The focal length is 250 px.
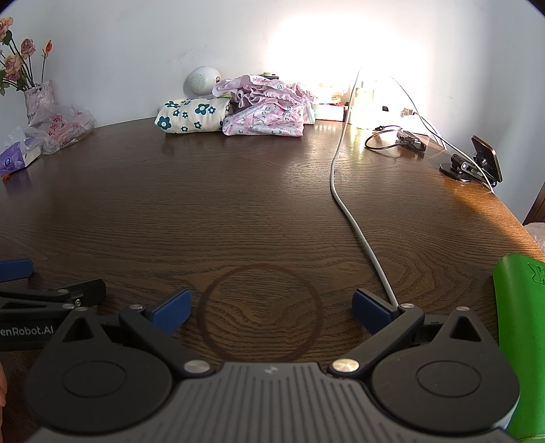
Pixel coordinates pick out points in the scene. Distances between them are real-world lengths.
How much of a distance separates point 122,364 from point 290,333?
0.364ft

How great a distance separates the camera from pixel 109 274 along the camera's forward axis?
0.587 ft

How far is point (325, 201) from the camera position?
0.262 m

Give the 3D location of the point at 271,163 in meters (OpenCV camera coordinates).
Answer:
(-0.002, -0.098, 0.339)

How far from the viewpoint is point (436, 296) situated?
0.165 metres

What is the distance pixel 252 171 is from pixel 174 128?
0.243 meters

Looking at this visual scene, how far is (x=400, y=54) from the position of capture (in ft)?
1.623

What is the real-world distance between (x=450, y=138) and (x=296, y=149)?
593mm

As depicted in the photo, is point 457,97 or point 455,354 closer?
point 455,354

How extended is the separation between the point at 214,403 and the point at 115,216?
261 millimetres

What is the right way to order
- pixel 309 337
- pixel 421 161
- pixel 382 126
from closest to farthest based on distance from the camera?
pixel 309 337 < pixel 421 161 < pixel 382 126

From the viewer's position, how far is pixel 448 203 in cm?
27.4

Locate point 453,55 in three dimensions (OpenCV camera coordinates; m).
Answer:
(0.510, -0.510, 0.453)

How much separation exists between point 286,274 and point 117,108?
0.814m

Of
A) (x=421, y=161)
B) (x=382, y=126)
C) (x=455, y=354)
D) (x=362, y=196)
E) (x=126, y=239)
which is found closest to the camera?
(x=455, y=354)

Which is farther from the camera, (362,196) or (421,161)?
(421,161)

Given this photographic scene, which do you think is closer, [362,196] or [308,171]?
[362,196]

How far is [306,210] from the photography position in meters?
0.249

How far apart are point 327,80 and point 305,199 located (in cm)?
49.2

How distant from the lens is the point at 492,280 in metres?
0.174

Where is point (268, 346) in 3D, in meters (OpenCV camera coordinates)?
(-0.003, 0.065, 0.141)

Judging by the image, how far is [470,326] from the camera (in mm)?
66

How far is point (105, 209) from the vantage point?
253mm
